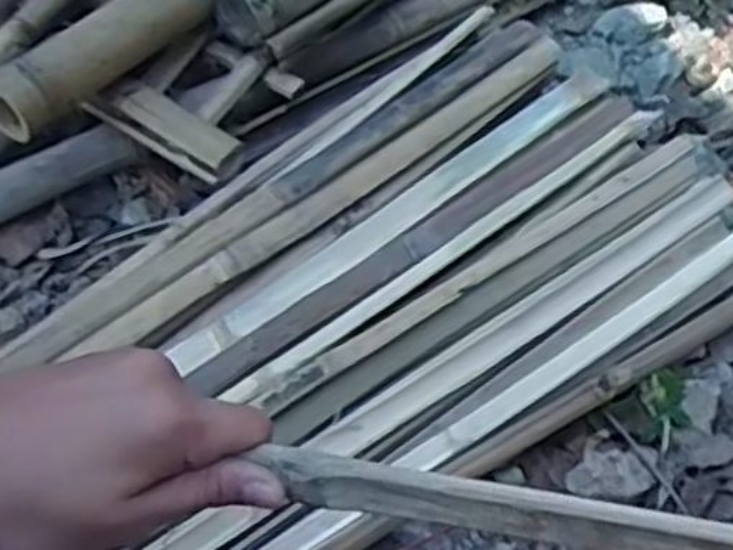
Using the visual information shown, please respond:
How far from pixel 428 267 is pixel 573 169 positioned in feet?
0.608

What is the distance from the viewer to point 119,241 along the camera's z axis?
104.9 centimetres

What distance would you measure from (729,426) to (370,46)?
59.1 centimetres

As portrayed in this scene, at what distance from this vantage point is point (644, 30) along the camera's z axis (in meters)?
1.178

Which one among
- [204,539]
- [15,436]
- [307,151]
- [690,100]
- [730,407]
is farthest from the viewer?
[690,100]

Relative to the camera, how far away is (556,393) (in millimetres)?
825

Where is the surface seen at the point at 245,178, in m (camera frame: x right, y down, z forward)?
(-0.123, -0.098, 0.963)

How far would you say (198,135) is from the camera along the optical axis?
0.969 meters

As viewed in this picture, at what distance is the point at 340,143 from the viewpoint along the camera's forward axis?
955mm

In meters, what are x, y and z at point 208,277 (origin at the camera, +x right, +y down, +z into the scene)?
(-0.145, 0.002, 0.870)

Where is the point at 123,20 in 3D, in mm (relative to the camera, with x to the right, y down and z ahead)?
(-252, -264, 989)

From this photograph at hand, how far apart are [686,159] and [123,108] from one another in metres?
0.587

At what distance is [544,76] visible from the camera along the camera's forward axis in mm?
1024

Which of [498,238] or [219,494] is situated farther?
[498,238]

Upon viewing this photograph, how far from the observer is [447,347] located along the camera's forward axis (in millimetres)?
837

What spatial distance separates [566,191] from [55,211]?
22.31 inches

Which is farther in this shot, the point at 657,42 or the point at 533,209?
the point at 657,42

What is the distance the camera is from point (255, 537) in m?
0.758

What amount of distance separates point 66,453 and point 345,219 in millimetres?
602

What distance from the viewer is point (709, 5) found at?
47.26 inches

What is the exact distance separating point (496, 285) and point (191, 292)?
0.279 m

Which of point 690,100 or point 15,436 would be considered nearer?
point 15,436

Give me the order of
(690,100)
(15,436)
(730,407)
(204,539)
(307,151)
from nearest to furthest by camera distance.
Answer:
1. (15,436)
2. (204,539)
3. (730,407)
4. (307,151)
5. (690,100)
